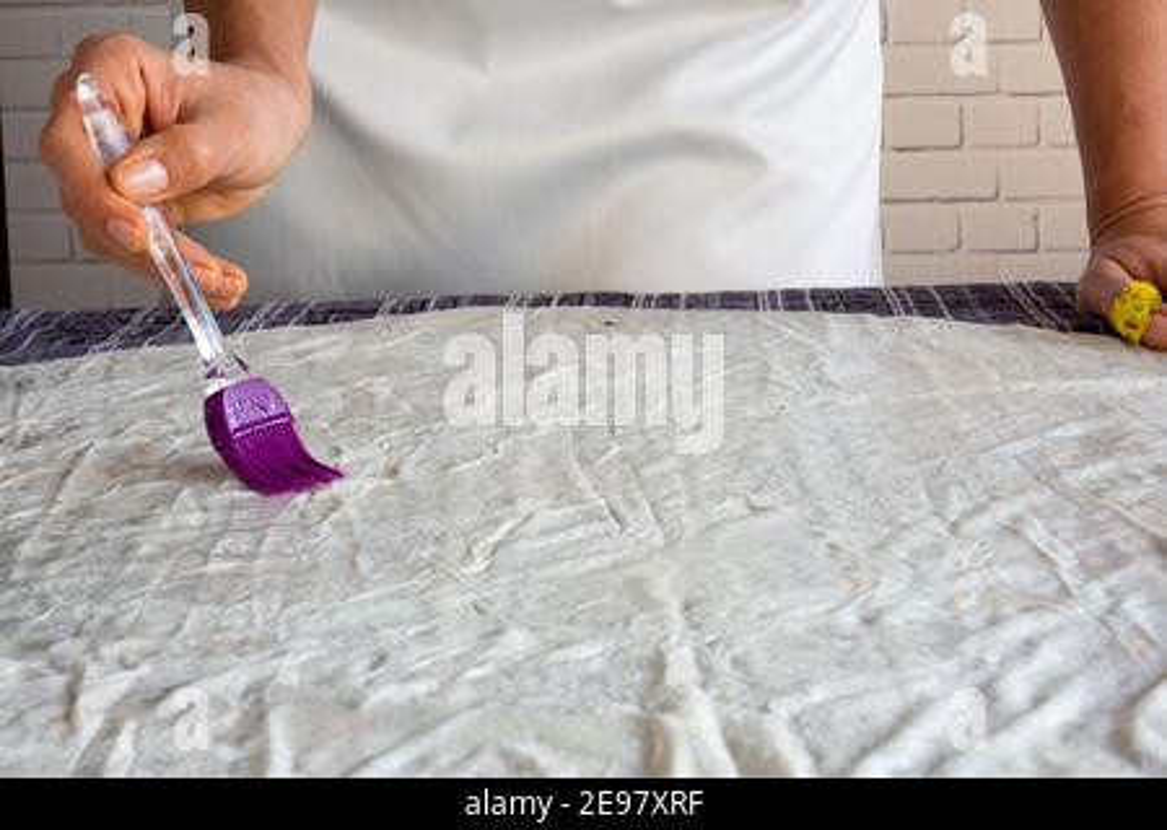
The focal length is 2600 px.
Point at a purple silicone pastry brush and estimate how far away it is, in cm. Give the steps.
Location: (232, 382)
Edge pixels: (81, 76), (289, 491)
Size in pixels = √((289 − 81)² + (491 − 76)²) = 464 px
True size ≈ 17.4 cm
Distance from the camera = focal length × true size / size in pixels = 2600 × 17.4 / 464 = 97.5 cm
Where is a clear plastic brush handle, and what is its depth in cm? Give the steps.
Location: (159, 237)
Edge pixels: (81, 76), (229, 377)
Size in pixels = √((229 − 81)² + (377 − 76)²) = 335 px
True size ≈ 12.7 cm
Distance from the camera = focal length × true size / size in pixels = 2600 × 12.7 / 335 = 98.6 cm
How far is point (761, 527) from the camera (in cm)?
90.4
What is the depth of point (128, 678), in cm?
80.0
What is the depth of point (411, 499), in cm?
95.4
